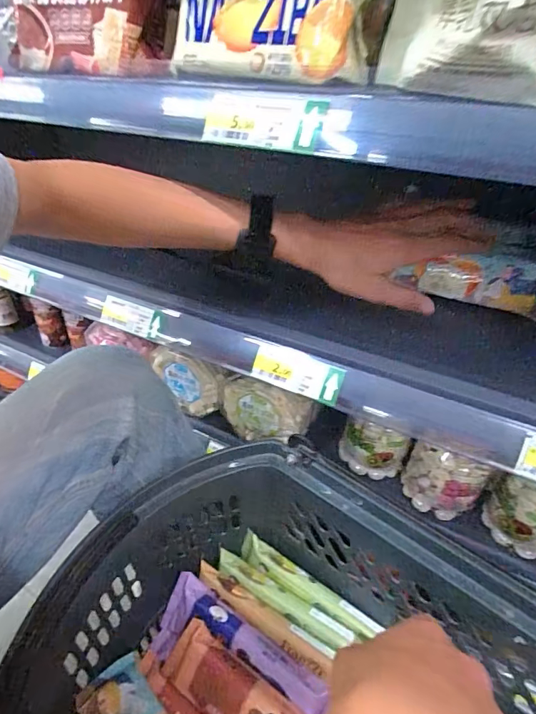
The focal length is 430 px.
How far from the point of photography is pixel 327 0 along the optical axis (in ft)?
1.02

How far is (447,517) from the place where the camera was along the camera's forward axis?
0.52 metres

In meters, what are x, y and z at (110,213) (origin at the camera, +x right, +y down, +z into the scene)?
(-0.148, -0.131, 0.389)

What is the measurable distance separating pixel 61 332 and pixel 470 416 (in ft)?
2.10

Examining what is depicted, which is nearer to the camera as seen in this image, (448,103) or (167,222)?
(448,103)

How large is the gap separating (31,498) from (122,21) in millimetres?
436

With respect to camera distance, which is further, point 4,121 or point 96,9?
point 4,121

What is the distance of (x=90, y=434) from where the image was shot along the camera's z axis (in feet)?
1.29

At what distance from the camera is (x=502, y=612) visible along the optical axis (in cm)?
39.1

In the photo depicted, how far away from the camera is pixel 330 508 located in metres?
0.47

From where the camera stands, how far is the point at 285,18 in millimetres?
330

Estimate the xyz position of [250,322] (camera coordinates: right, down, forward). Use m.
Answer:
(-0.023, -0.036, 0.485)

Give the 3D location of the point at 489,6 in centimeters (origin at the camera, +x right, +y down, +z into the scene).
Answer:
(11.8, -19.1, 26.0)

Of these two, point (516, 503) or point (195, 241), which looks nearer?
point (195, 241)

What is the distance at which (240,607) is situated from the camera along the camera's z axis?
0.49 metres

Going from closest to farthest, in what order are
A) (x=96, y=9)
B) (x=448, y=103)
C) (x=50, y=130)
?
(x=448, y=103) → (x=96, y=9) → (x=50, y=130)

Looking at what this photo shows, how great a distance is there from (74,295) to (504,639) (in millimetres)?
608

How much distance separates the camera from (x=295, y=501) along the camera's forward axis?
505 millimetres

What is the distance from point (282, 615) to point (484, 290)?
434mm

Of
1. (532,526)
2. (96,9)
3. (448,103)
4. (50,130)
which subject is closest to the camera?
(448,103)

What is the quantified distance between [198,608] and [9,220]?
0.44 metres

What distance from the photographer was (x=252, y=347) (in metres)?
0.48

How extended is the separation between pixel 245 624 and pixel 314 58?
54.3 centimetres
